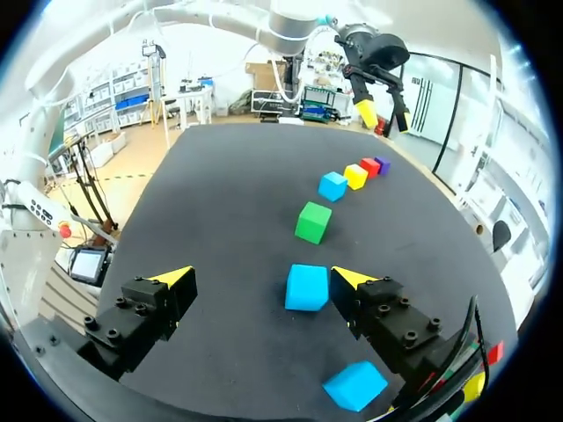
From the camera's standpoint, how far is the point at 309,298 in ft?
0.400

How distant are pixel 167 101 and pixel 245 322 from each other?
385.5 centimetres

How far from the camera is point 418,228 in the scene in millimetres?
229

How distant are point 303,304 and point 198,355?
3.71 inches

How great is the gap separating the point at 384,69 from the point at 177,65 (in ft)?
14.430

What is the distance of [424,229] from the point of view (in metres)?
0.225

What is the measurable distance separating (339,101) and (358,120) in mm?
794

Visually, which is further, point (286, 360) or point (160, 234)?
point (160, 234)

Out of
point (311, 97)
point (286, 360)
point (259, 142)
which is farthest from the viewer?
point (311, 97)

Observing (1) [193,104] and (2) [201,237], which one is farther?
(1) [193,104]

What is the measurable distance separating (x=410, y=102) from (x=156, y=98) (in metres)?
5.635

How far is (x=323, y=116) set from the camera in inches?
148.53

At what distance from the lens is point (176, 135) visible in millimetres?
2598

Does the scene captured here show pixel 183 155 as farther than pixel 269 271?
Yes

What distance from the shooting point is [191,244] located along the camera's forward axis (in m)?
0.184

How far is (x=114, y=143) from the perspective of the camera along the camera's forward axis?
204.5 cm

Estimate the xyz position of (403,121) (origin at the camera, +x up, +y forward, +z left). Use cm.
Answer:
(14.4, 23.7, -23.3)

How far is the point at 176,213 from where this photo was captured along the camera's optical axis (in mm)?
218

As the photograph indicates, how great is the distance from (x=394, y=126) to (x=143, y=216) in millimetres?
4941

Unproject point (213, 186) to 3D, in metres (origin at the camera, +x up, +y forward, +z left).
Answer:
(0.026, 0.266, 0.082)

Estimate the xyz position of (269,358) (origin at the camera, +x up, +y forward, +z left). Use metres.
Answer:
(-0.117, 0.105, 0.000)

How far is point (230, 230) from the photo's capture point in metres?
0.205

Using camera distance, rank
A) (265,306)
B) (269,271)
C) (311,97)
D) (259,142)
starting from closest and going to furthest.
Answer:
(265,306) → (269,271) → (259,142) → (311,97)
